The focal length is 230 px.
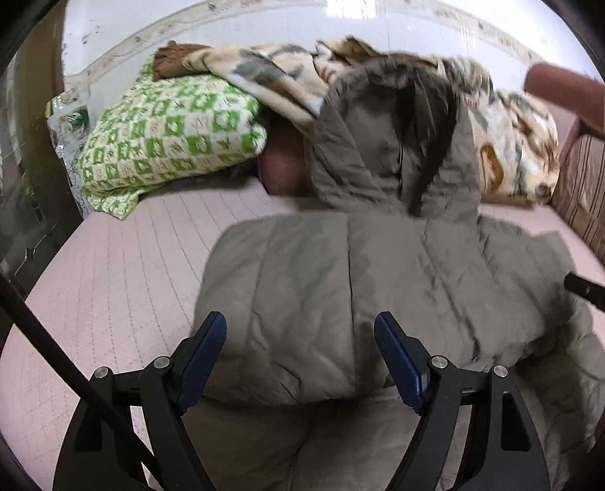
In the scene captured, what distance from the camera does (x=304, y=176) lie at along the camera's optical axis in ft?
1.45

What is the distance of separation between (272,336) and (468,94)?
752mm

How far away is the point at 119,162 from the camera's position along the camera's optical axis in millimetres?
343

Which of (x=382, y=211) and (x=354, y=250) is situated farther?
(x=382, y=211)

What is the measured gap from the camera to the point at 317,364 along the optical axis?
125 millimetres

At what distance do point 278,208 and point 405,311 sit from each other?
32.1cm

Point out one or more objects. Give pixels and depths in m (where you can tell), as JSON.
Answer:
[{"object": "black cable", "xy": [57, 359]}, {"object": "grey-brown hooded puffer jacket", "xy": [378, 272], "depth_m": 0.165}, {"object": "green-and-white checked pillow", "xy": [170, 136], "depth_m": 0.318}]

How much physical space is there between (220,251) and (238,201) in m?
0.23

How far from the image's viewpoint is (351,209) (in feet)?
0.99

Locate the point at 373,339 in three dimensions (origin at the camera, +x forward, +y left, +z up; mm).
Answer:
(130, -44, -54)

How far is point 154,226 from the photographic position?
1.187 feet

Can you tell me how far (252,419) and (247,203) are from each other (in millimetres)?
366

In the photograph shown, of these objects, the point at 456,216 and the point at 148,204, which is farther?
the point at 148,204

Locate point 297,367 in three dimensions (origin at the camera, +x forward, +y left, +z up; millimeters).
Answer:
(126, 2, -68)

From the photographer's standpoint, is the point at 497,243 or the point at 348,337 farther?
the point at 497,243

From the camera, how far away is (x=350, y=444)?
0.11 m

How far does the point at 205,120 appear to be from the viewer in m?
0.30

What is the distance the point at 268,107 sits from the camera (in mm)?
368
